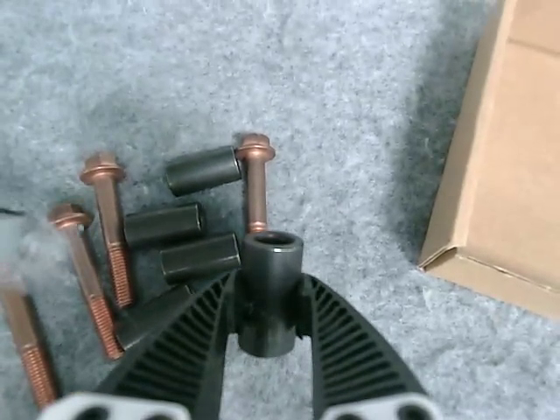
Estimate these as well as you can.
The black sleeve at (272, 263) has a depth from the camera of 0.117 meters.
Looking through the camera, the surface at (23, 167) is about 0.200 meters away.
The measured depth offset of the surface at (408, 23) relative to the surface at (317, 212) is 0.043 meters.
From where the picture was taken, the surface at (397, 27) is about 0.233 meters away.
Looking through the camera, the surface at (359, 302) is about 0.175 meters away.
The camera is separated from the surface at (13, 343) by 0.171 meters.
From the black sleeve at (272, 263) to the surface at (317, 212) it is 0.078 meters.
